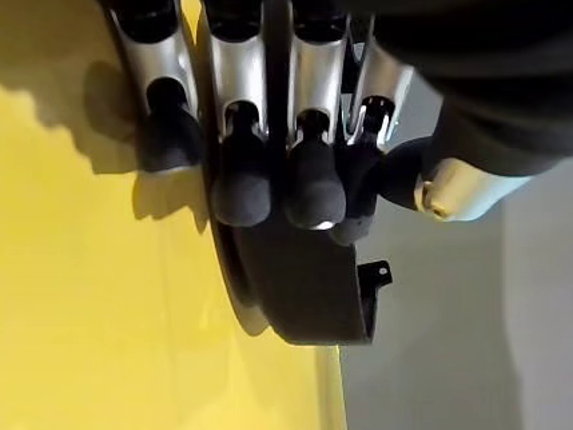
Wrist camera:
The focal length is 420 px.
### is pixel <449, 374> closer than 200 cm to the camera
yes

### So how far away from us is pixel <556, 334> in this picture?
approx. 69.3 cm

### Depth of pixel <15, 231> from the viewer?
approx. 6.5 cm

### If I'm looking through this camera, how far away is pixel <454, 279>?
approx. 72.3 cm

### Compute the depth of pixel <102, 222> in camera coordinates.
approx. 8.5 cm

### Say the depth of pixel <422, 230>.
approx. 73.3 cm

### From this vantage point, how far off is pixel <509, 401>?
approx. 70.3 cm

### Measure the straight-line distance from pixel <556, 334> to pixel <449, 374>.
approx. 18.0 cm

